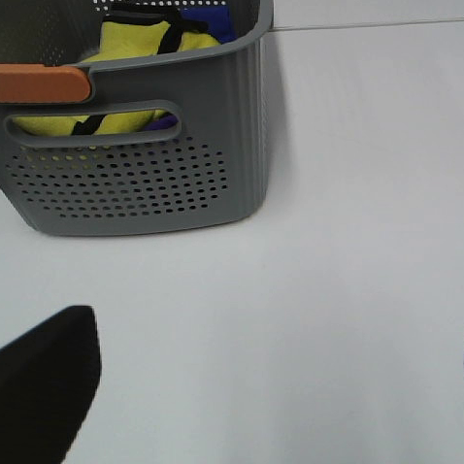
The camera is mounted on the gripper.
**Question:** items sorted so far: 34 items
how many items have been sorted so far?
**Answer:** 34 items have been sorted so far.

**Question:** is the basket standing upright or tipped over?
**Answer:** it's standing upright.

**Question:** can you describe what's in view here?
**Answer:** a grey plastic basket with small holes in its side sits on a pale, smooth surface, with yellow, black and blue fabric inside. there's an orange-brown bar at the left by its rim, and a dark rounded shape pokes in at the lower left. the rest of the surface is mostly bare.

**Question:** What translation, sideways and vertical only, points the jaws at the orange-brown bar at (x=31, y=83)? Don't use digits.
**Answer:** left: fifteen centimetres and up: four centimetres

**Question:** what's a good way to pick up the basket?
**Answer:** grip it firmly by the rim and keep it level

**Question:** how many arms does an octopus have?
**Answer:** an octopus has eight arms.

